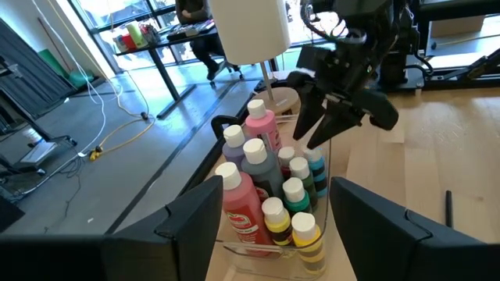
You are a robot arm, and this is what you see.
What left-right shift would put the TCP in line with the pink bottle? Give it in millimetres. In the left-right direction, the pink bottle is displaced from the claw by 26 mm left.
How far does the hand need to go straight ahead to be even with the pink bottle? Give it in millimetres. For the fingertips to be even with the pink bottle, the arm must advance 165 mm.
